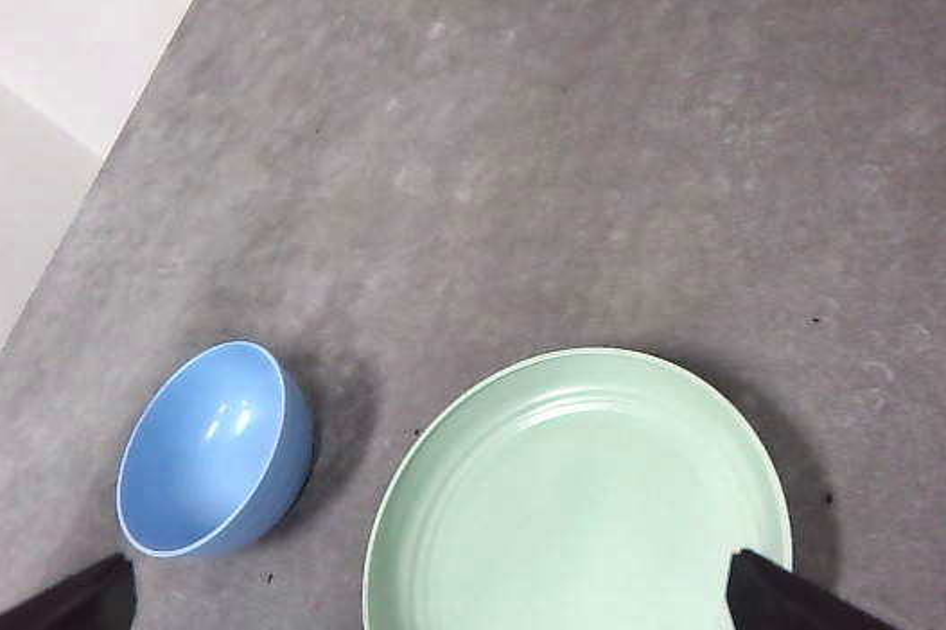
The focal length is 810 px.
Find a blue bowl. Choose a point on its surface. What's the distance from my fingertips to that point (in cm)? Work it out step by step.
Where the fingertips would meet: pixel (437, 577), depth ~ 12.3 cm
Blue bowl: pixel (219, 453), depth ~ 52.9 cm
Forward = object depth - fingertip depth = 52.9 - 12.3 = 40.6 cm
Right of the fingertips ~ -13.9 cm
Down from the fingertips ~ 1.6 cm
Total distance = sqrt(forward**2 + right**2 + down**2) = sqrt(40.6**2 + (-13.9)**2 + 1.6**2) = 42.9 cm
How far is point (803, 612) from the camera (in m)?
0.100
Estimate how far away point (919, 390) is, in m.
0.323
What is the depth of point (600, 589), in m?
0.357
